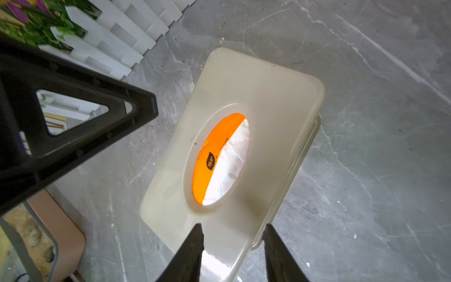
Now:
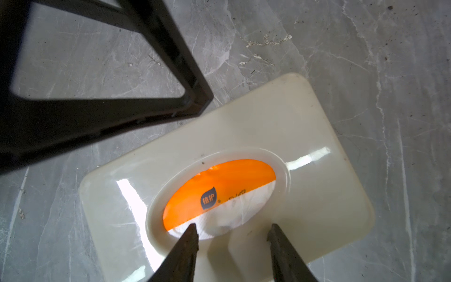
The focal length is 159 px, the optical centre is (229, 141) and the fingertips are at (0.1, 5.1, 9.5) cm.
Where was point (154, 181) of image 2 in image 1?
[177, 176]
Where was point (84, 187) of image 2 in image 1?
[148, 211]
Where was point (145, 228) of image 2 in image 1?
[189, 212]
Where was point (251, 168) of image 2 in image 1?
[225, 123]
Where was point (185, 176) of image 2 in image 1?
[192, 160]
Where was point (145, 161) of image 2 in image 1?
[167, 167]
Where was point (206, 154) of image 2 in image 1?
[194, 137]
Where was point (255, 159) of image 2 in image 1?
[225, 116]
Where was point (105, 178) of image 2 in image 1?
[155, 194]
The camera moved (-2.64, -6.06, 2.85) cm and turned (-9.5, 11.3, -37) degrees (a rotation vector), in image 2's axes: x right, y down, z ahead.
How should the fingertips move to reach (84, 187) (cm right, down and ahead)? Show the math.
Same point in image 1: (148, 211)
Lens distortion: small
With the camera's turn undone = (148, 211) rotated by (9.5, -11.3, 37) degrees = (87, 112)
Disparity in y = 112 - 187 = -75 px
Pixels from centre = 112 - 141 = -29 px
Depth = (focal length · move down - pixels from centre · move ahead) / disparity = (159 · (-6.06) - (-29) · 2.85) / (-75) = (-963.54 - (-82.65)) / (-75) = -880.89 / (-75) = 11.7 cm
Right of the camera ≈ -10.8 cm
Down from the camera ≈ 3.2 cm
Offset = (right, down, depth) - fingertips = (-10.8, 3.2, 11.7) - (0.1, 5.1, 9.5) = (-10.9, -1.9, 2.2) cm
Between the fingers? no
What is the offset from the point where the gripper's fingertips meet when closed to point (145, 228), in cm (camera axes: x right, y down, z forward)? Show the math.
Same point in image 1: (189, 212)
Lens distortion: small
With the camera's turn undone = (189, 212) rotated by (9.5, -11.3, 37) degrees = (129, 140)
Disparity in y = 140 - 228 = -88 px
Pixels from centre = 140 - 141 = -1 px
Depth = (focal length · move down - pixels from centre · move ahead) / disparity = (159 · (-6.06) - (-1) · 2.85) / (-88) = (-963.54 - (-2.85)) / (-88) = -960.69 / (-88) = 10.9 cm
Right of the camera ≈ -5.9 cm
Down from the camera ≈ 5.6 cm
Offset = (right, down, depth) - fingertips = (-5.9, 5.6, 10.9) - (0.1, 5.1, 9.5) = (-6.0, 0.5, 1.4) cm
Between the fingers? no
